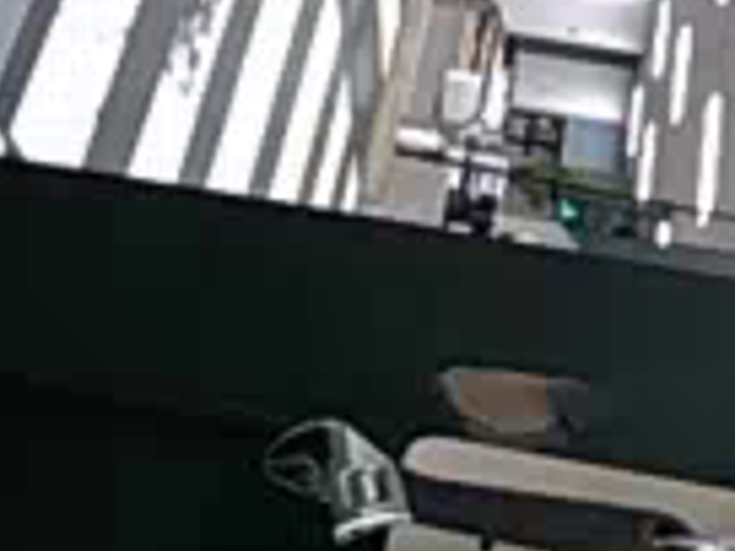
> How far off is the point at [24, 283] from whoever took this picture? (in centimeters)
53.0
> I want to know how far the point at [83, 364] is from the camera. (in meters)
0.514
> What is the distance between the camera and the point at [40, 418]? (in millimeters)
511
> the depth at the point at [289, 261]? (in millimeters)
535
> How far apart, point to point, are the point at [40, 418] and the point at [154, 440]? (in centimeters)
5.0
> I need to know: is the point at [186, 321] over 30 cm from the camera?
yes
